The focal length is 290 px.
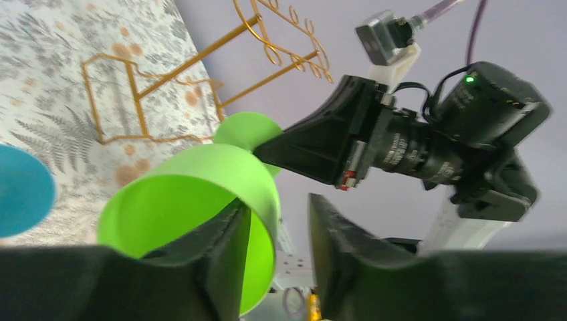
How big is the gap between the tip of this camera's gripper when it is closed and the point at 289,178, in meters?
0.724

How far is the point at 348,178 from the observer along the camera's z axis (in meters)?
0.262

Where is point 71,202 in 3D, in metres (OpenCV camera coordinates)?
(-0.328, 0.061, 0.437)

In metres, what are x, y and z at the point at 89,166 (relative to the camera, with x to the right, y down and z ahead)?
(-0.325, 0.004, 0.474)

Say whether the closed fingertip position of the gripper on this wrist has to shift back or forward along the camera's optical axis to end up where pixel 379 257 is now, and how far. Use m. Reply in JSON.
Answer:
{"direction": "back", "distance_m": 0.081}

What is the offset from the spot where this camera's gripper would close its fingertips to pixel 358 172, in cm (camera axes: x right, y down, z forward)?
(6.8, -1.1, 11.1)

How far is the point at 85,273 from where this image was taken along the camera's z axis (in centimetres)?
3.2

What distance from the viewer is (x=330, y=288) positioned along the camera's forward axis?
83mm

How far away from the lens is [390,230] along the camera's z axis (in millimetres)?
807

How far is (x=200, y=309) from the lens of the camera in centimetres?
6.3

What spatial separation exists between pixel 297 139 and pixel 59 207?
0.388m

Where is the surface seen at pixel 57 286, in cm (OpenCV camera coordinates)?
(-2.4, 1.3, 3.0)

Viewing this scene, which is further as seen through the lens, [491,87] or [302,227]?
[302,227]

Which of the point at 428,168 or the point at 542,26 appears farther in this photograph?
the point at 542,26

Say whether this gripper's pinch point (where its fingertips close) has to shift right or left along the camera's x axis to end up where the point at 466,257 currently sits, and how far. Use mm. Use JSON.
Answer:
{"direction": "right", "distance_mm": 23}

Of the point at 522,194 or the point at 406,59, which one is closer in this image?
the point at 406,59

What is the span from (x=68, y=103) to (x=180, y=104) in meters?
0.246

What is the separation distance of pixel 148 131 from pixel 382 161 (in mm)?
497

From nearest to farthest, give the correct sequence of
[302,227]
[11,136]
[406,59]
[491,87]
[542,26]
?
[491,87] < [406,59] < [11,136] < [542,26] < [302,227]

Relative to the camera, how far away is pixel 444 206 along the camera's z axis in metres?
0.368

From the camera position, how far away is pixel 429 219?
75.7 cm

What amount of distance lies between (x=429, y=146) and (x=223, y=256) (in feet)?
0.814

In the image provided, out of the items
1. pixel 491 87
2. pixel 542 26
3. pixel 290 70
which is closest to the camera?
pixel 491 87

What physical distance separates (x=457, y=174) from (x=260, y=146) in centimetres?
19.6

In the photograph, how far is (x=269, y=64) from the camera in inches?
30.25

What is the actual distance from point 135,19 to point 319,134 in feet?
1.978

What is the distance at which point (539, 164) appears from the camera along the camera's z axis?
62.2 cm
